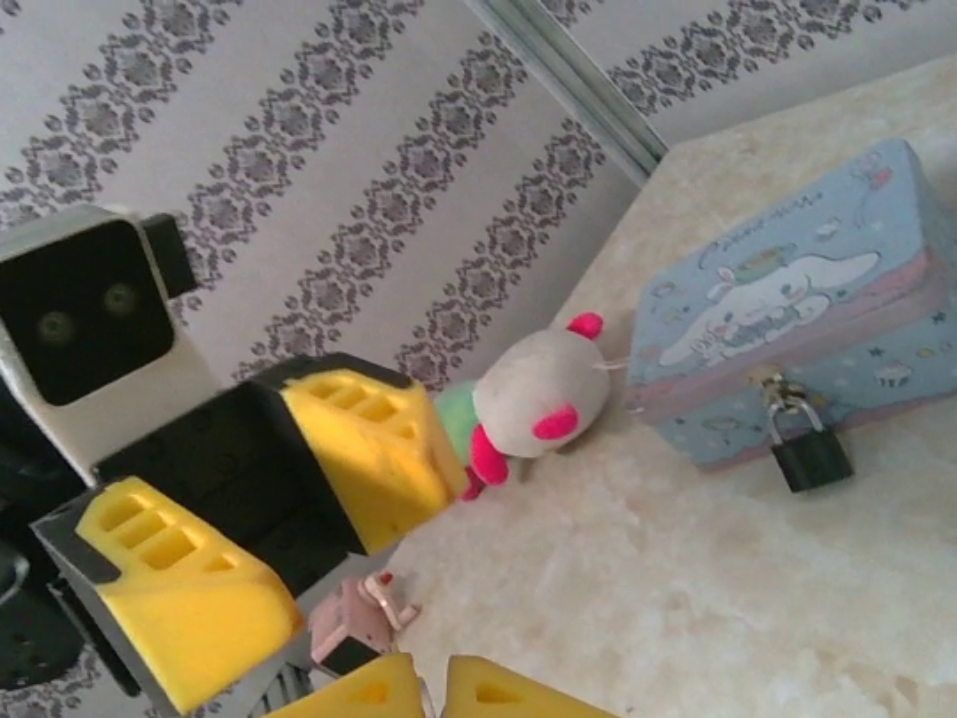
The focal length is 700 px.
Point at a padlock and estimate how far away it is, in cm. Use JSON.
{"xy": [814, 460], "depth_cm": 36.8}
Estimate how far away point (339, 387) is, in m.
0.199
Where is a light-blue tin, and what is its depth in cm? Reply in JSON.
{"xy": [849, 288], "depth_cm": 34.0}
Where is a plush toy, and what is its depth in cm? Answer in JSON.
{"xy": [546, 390], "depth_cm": 54.6}
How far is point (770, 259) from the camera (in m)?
0.401
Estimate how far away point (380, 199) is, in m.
0.750
